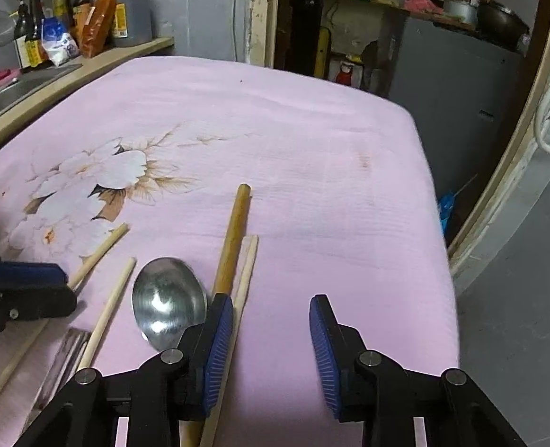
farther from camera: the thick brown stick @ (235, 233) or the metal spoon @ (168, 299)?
The thick brown stick.
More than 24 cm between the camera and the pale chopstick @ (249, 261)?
No.
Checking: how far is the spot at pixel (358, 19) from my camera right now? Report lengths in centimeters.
Close to 143.6 cm.
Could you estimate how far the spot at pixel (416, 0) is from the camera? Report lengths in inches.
It's roughly 42.5 in from the lens.
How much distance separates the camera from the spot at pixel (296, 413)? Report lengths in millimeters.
102 mm, roughly.
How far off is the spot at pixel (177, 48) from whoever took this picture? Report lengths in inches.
About 25.1 in.
